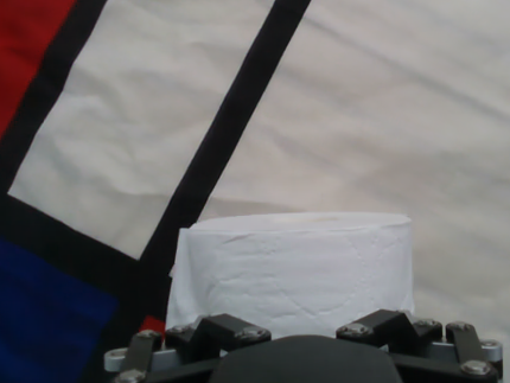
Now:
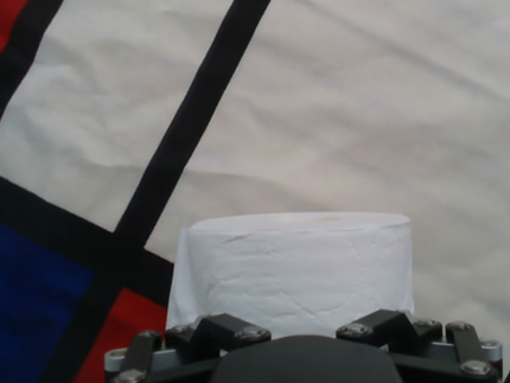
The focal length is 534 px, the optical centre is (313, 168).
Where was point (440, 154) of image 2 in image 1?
[463, 182]
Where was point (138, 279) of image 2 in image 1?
[163, 306]
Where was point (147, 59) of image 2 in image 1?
[173, 89]
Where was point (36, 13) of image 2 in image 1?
[65, 44]
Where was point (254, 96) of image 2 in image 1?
[278, 125]
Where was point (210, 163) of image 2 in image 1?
[234, 190]
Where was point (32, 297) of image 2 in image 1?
[59, 323]
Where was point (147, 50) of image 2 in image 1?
[173, 80]
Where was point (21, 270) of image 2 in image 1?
[49, 297]
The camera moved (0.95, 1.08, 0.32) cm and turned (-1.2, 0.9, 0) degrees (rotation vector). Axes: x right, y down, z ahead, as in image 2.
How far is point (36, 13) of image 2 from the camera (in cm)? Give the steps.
Same point in image 1: (65, 44)
Lens distortion: small
Without the rotation = (65, 44) rotated by (1.2, -0.9, 0) degrees = (53, 31)
Parallax in y = 31 - 13 = 18 px
Pixels from centre = 31 - 168 = -137 px
Depth = (focal length * move down - pixels from centre * move ahead) / parallax = (534 * 1.08 - (-137) * 0.32) / 18 = (576.72 - (-43.84)) / 18 = 620.56 / 18 = 34.5 cm
